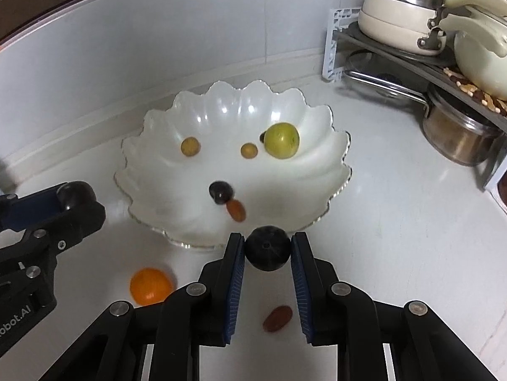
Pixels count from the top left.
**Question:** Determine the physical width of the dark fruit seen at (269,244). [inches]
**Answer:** About 0.8 in.

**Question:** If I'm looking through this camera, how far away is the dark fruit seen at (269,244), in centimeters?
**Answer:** The dark fruit seen at (269,244) sits about 11.5 cm away.

